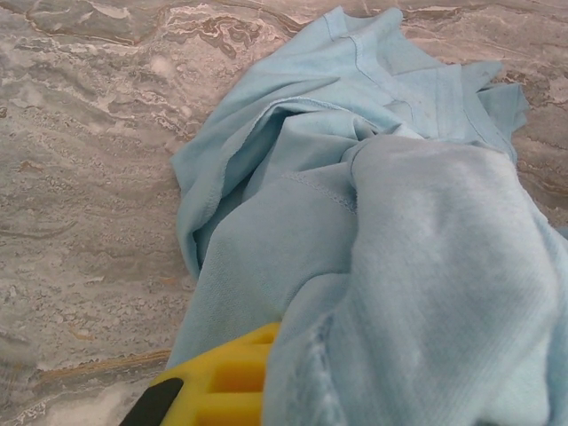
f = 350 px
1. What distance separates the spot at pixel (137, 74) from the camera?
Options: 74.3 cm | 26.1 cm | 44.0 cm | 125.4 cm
26.1 cm
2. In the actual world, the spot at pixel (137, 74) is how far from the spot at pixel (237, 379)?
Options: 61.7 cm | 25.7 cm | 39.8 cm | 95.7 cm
25.7 cm
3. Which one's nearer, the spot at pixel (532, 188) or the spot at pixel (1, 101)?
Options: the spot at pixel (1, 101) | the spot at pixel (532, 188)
the spot at pixel (1, 101)
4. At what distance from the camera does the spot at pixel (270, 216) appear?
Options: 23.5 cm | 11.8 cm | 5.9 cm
11.8 cm
